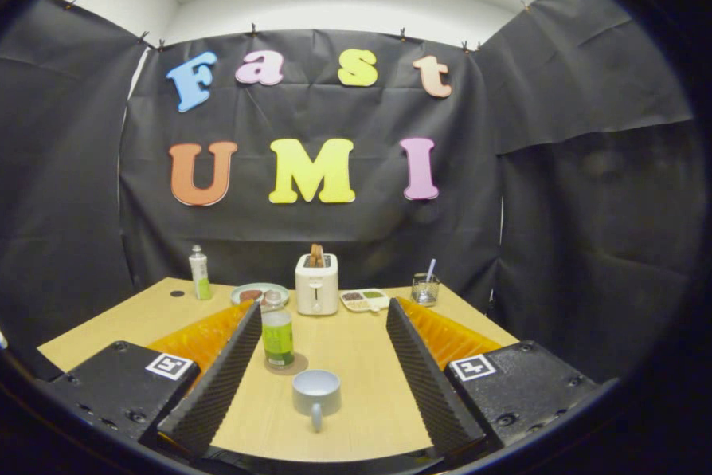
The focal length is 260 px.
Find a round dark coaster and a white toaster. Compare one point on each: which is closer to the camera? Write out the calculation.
Round dark coaster: pixel (294, 367), depth ≈ 42.1 cm
White toaster: pixel (316, 283), depth ≈ 68.0 cm
Comparison: 42.1 < 68.0
Closer to the camera: round dark coaster
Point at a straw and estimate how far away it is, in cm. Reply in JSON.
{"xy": [431, 269], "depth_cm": 78.5}
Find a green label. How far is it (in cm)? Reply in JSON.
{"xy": [278, 337], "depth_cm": 41.2}
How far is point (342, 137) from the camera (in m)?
1.059
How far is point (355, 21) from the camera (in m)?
1.068
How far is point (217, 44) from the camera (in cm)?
100.6
